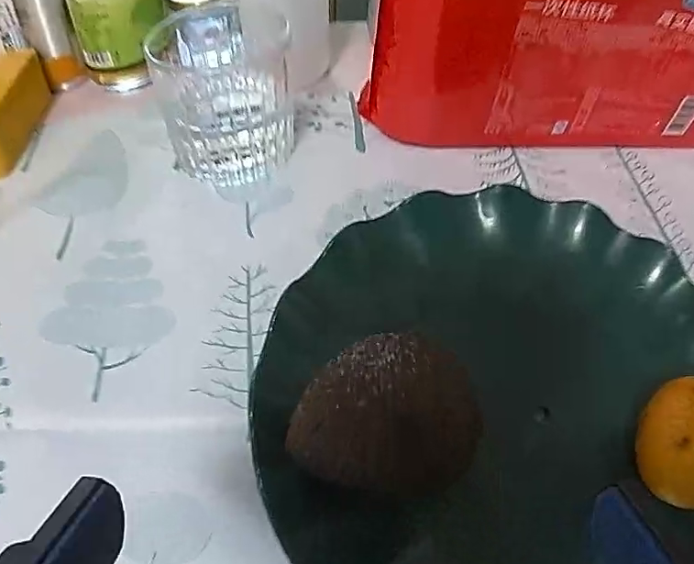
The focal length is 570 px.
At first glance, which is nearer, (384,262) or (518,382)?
(518,382)

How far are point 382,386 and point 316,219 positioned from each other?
145 millimetres

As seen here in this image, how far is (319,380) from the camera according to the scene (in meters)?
0.201

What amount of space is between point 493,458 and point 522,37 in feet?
0.698

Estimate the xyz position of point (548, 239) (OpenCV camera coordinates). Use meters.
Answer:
(0.106, -0.023, 0.284)

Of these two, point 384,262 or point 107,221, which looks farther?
point 107,221

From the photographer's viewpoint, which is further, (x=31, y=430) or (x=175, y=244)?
(x=175, y=244)

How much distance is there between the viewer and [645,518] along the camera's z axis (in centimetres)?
8.6

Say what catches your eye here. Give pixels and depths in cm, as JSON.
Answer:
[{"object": "tree-patterned worktop", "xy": [7, 347], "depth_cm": 25.9}, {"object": "scalloped green plate", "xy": [538, 253], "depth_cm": 28.2}, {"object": "dark rough-skinned avocado", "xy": [381, 411], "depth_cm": 18.5}]

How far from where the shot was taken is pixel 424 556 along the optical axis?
7.78 inches

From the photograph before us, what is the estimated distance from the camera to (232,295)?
0.919 feet

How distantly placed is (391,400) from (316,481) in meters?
0.043

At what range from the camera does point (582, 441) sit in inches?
8.92

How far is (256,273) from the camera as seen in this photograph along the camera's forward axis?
288 millimetres

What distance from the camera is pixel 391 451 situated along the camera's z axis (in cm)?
18.2

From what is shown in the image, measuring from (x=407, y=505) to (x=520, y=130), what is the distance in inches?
9.45

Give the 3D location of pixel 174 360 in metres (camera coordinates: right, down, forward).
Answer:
(-0.082, 0.037, 0.257)

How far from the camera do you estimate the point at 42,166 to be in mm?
345
